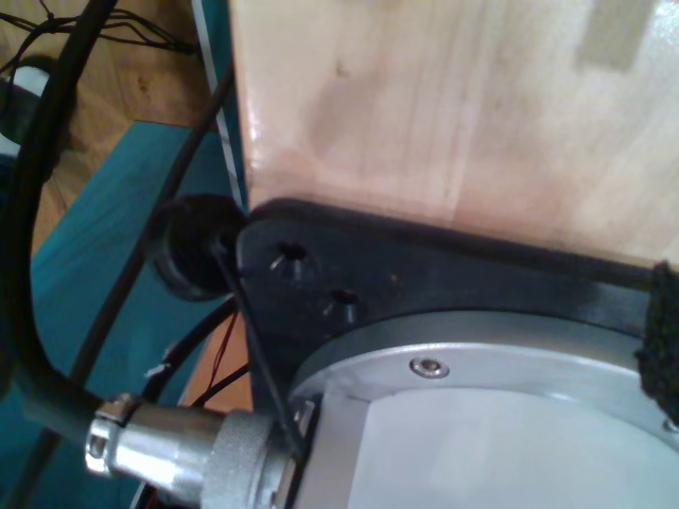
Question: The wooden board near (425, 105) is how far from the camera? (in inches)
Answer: 4.3 inches

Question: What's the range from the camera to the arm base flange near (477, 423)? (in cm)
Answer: 13.3 centimetres

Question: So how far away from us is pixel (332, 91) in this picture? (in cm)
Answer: 11.0 centimetres

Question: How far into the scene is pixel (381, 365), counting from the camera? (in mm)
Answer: 142 millimetres

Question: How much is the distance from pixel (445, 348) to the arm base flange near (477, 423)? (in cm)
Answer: 1.7 centimetres

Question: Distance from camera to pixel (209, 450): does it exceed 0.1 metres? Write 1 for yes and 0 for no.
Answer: 1

